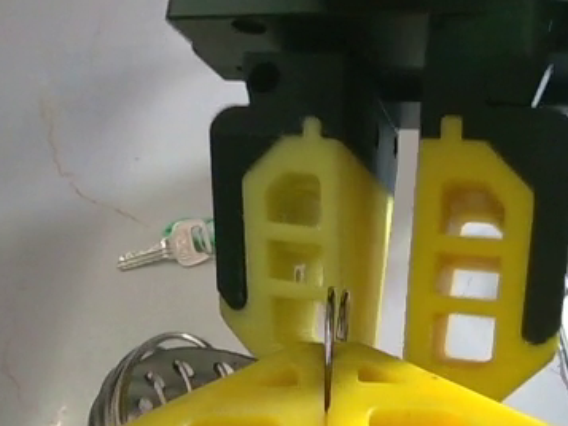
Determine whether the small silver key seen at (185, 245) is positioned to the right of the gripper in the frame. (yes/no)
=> no
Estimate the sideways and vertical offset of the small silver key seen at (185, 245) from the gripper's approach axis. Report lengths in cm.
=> 7.6 centimetres left, 12.6 centimetres down
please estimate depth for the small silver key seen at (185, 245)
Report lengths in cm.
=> approx. 34.3 centimetres
